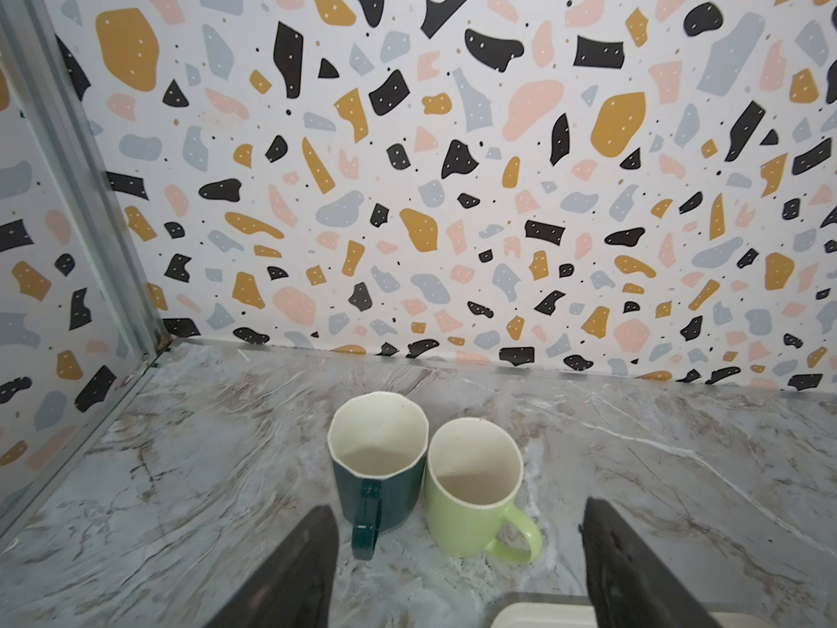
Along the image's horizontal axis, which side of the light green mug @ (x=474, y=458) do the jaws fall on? Left.
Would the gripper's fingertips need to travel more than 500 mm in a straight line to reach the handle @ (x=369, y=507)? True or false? False.
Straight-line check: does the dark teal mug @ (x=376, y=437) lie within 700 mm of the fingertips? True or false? True.
